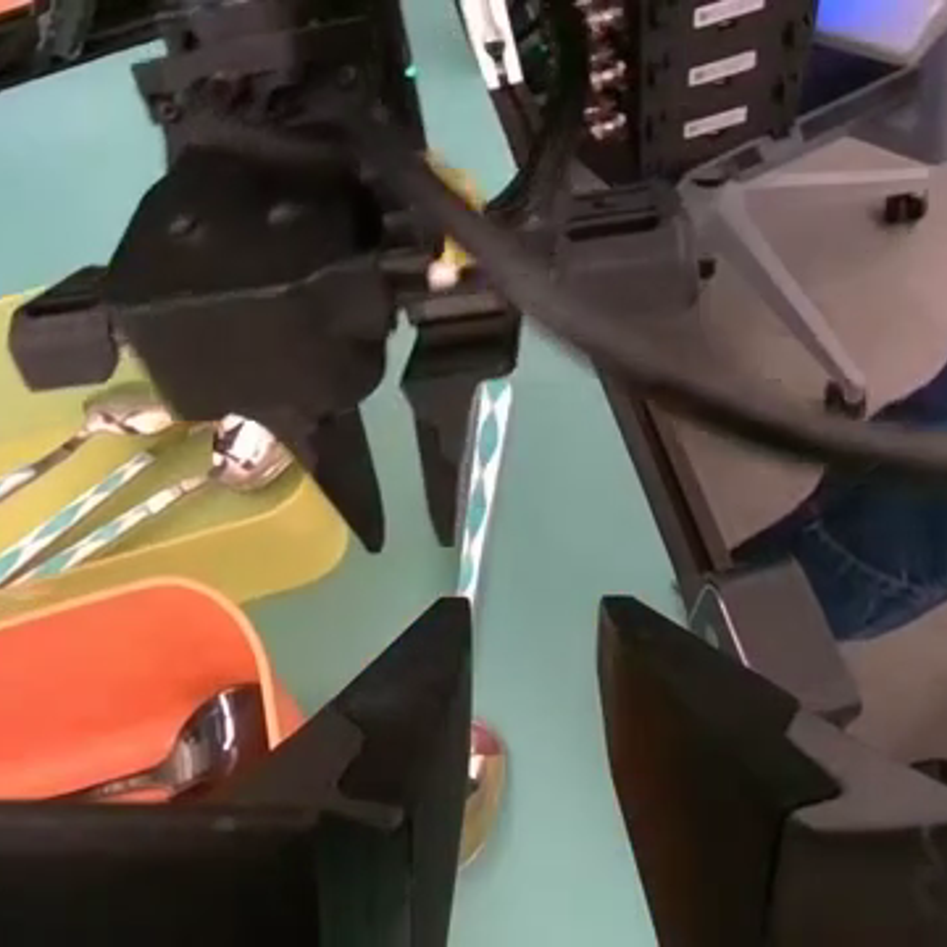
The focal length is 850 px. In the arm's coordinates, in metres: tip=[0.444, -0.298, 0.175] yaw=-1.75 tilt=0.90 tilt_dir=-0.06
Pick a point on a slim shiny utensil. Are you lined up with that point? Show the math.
Slim shiny utensil: pixel (119, 411)
Spot straight below the gripper: (576, 842)
Error right in the image ≈ -0.159 m
Error up in the image ≈ 0.149 m
Image right, in the arm's axes = (cos(yaw), sin(yaw)) = (cos(-1.75), sin(-1.75)) = (-0.178, -0.984)
Image up, in the arm's axes = (-sin(yaw), cos(yaw)) = (0.984, -0.178)
Move = error right · image right + error up · image up = -0.159 · (-0.178, -0.984) + 0.149 · (0.984, -0.178) = (0.175, 0.130) m
Goal = tip + move = (0.444, -0.298) + (0.175, 0.130) = (0.619, -0.168) m
Length of the move = √(0.175² + 0.130²) = 0.218 m
Lined up (within 0.02 m)? 0.218 ≥ 0.02, so no
